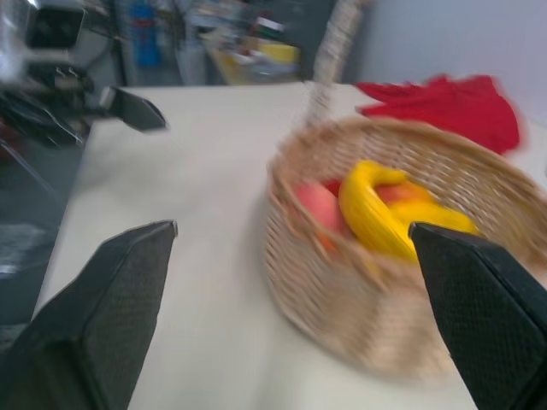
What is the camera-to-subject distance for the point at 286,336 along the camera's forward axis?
0.797ft

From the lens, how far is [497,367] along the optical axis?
6.4 cm

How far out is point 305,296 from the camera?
0.762ft

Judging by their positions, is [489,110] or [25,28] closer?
[25,28]

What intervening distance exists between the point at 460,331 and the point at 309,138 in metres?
0.228

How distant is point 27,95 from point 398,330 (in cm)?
31.1

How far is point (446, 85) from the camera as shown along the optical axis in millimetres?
670

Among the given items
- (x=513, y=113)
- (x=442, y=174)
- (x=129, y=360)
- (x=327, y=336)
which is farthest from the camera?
(x=513, y=113)

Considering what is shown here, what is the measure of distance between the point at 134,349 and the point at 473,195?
0.314 meters

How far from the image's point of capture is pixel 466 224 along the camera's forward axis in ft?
0.917

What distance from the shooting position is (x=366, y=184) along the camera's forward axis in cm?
26.1

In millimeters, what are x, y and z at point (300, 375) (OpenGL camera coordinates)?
(20, -111, -220)

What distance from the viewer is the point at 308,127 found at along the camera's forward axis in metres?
0.284

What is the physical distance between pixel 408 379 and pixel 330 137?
0.198 meters

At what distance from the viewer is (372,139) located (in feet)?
1.058

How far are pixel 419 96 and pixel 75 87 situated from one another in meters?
0.592

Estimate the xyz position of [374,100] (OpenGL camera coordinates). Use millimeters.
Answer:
(215, 214, -687)

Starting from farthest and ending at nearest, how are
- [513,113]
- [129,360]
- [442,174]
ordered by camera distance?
[513,113] → [442,174] → [129,360]

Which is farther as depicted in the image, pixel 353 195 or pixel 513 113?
pixel 513 113

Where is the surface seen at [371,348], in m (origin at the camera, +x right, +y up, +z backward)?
(0.063, -0.089, -0.209)

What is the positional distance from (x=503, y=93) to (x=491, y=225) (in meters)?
0.600

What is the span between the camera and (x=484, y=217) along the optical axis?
29.0 cm

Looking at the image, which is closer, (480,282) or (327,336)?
(480,282)
